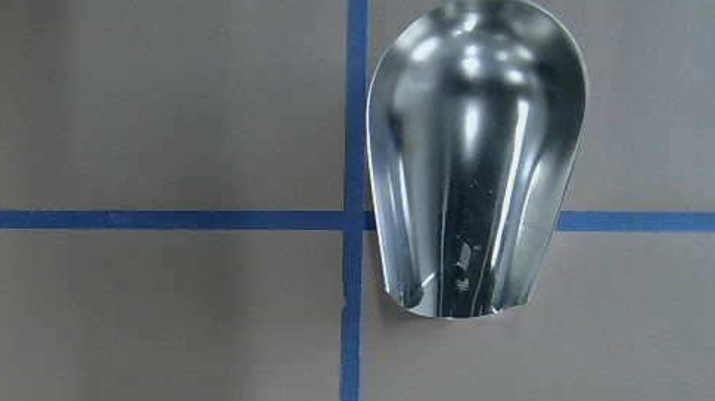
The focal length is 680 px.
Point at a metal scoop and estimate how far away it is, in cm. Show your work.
Location: (476, 99)
Edges: (368, 115), (573, 154)
Span in the image = √((573 − 368)² + (154 − 115)²) = 209 px
Actual span ≈ 9.6 cm
Distance = focal length × actual span ÷ span in the image = 680 × 9.6 ÷ 209 = 31.2 cm
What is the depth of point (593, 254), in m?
0.34
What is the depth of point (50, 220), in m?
0.36
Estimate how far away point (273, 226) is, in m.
0.35
